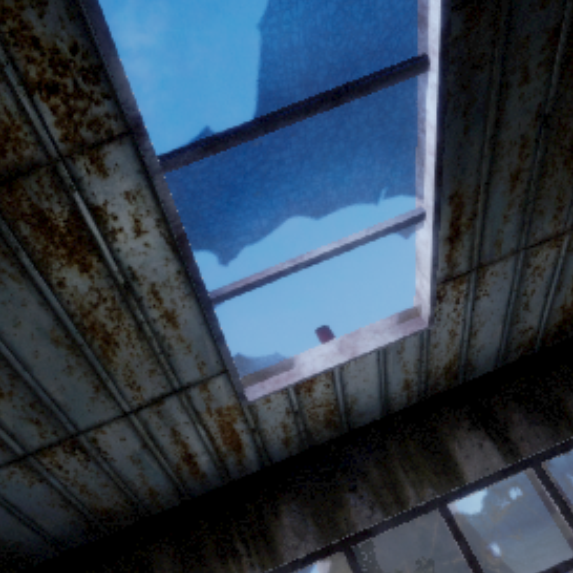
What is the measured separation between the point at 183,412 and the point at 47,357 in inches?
64.1

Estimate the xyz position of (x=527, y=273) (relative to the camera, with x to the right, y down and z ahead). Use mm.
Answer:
(2303, -134, 6679)

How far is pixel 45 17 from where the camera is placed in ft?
10.2

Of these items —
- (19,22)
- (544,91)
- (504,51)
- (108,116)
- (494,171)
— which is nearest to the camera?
(19,22)

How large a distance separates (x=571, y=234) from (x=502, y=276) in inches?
28.5

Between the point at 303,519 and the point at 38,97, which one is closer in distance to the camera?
the point at 38,97

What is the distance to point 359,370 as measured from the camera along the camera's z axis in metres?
6.82

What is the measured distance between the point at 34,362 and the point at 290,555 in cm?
369

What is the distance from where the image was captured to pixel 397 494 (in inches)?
290

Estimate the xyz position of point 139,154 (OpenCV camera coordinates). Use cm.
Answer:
(-88, -79, 391)

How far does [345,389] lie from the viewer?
6.99 metres

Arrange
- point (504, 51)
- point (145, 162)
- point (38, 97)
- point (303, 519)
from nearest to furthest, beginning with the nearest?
1. point (38, 97)
2. point (145, 162)
3. point (504, 51)
4. point (303, 519)

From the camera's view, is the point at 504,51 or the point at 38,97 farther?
the point at 504,51

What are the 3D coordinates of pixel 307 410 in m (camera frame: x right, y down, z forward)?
(0.20, 1.27, 7.02)

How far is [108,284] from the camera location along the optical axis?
459 centimetres

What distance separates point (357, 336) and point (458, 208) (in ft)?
5.64

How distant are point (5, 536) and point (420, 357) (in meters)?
4.56

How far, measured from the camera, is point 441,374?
7576 mm

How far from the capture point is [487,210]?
5671 millimetres

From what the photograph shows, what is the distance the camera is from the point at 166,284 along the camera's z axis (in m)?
4.82

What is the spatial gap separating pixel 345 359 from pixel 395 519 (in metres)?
2.01

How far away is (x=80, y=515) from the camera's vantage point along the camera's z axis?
683 centimetres

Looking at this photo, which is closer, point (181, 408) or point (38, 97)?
point (38, 97)
